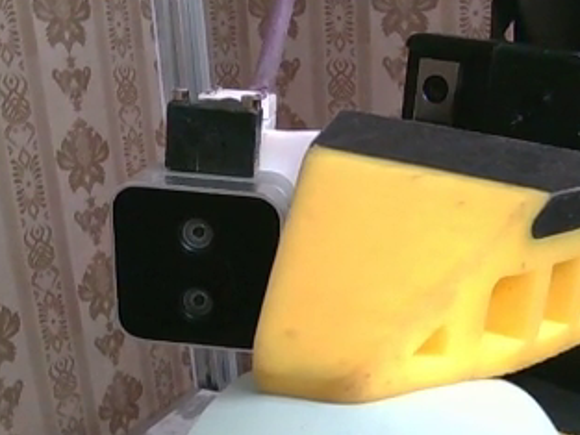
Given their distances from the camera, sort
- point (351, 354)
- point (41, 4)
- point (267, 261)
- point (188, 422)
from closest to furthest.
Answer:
point (351, 354), point (267, 261), point (41, 4), point (188, 422)

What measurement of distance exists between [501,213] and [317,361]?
2.7 cm

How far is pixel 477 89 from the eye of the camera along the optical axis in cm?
15.0

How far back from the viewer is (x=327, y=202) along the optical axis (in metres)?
0.09

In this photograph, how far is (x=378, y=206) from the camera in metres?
0.09

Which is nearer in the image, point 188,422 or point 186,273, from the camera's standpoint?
point 186,273

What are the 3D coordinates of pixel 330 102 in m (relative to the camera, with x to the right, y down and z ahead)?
(0.044, -0.119, 0.767)

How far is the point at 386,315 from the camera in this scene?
79 mm

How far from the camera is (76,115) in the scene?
728 mm

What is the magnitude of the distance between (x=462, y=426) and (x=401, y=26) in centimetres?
67.9

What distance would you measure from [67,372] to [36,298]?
3.46 inches

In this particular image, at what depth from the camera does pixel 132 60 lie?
30.97 inches

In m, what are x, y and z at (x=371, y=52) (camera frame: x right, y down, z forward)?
(0.083, -0.165, 0.733)

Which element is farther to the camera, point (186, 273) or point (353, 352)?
point (186, 273)

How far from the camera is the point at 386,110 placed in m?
0.74

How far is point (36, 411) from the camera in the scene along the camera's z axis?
702mm

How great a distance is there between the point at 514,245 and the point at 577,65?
6.8 cm

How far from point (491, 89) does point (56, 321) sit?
644 millimetres

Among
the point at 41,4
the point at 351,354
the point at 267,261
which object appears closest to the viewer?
the point at 351,354

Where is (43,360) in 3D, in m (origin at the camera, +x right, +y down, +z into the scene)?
(-0.235, 0.138, 0.706)

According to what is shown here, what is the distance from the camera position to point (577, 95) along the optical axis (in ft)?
0.45

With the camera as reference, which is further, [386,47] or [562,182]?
[386,47]

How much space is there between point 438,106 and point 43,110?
600 millimetres
